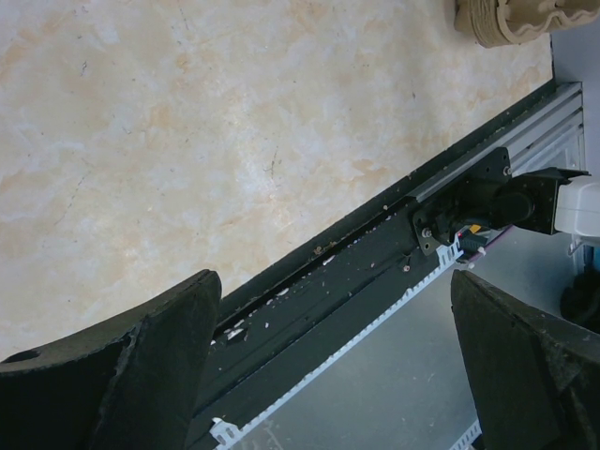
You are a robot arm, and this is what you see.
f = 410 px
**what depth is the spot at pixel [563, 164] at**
66.0 centimetres.

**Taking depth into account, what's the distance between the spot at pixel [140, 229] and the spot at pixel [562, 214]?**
41.3 centimetres.

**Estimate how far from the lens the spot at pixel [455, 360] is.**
62.8 centimetres.

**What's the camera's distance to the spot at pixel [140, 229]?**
35.9 centimetres.

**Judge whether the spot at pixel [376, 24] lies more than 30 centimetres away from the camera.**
Yes.

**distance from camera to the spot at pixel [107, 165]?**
33.6 centimetres.

